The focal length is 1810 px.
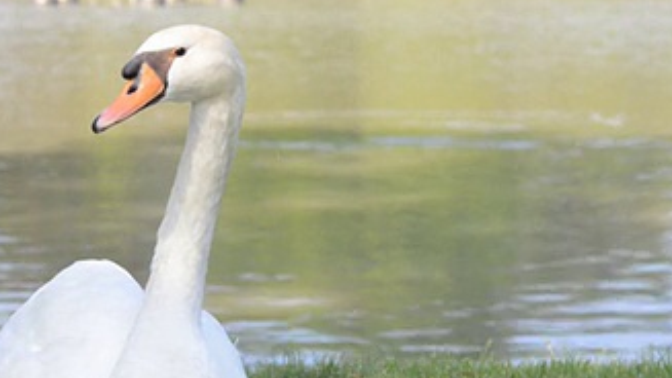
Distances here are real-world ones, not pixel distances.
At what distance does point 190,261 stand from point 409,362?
91.5 inches

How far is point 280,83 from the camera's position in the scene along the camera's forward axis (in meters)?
25.6

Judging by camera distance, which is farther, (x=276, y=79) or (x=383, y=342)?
(x=276, y=79)

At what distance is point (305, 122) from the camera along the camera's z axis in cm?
2070

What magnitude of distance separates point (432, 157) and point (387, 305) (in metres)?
7.13

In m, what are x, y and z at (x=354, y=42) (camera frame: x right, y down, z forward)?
(0.35, -2.77, 34.10)

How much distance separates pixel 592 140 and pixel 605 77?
8.05 m

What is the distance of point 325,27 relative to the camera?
38519 mm

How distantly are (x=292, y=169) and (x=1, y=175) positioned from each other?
8.65 ft

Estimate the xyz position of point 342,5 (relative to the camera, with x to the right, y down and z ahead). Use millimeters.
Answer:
(166, -4938, 48654)

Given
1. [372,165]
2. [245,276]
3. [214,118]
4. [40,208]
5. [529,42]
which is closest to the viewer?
[214,118]

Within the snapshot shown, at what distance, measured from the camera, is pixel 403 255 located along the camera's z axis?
12294mm

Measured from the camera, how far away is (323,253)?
12317mm

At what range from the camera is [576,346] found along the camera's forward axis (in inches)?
369

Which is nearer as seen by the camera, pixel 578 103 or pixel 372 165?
pixel 372 165

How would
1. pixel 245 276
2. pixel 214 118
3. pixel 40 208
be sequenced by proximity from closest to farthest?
pixel 214 118, pixel 245 276, pixel 40 208

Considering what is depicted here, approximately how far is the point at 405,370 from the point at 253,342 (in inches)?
107

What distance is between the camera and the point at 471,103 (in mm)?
23060

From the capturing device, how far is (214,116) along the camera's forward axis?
17.3ft

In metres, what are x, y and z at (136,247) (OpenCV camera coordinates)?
(-1.38, 0.40, 12.57)

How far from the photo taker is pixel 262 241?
12.8 meters

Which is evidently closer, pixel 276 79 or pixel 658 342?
pixel 658 342

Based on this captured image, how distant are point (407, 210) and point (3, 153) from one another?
5.44 m
